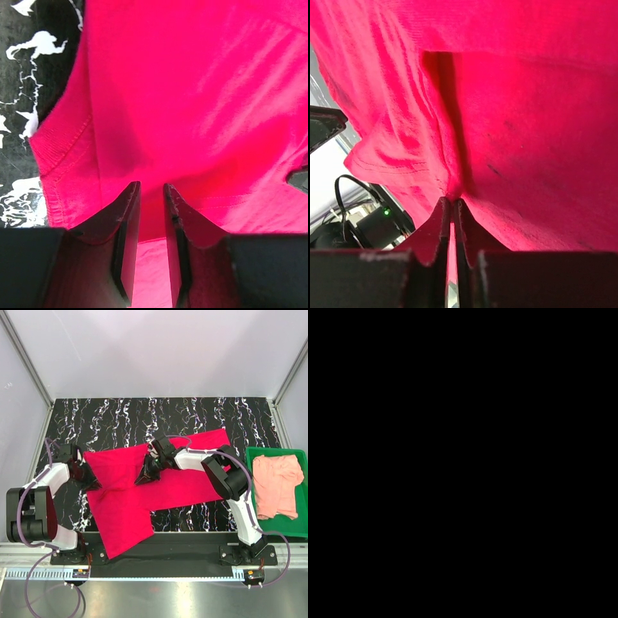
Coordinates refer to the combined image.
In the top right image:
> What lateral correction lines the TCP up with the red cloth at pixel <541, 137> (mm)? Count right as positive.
+27
